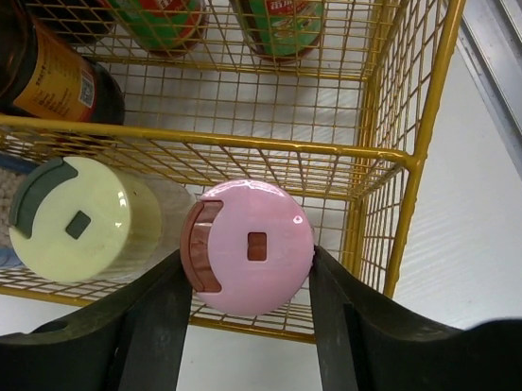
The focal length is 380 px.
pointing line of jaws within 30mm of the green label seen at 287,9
no
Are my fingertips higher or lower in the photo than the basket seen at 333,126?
lower
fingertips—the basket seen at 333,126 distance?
151mm
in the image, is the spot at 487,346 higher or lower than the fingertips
lower
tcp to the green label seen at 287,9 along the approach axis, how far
104mm
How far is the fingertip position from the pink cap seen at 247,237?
29mm
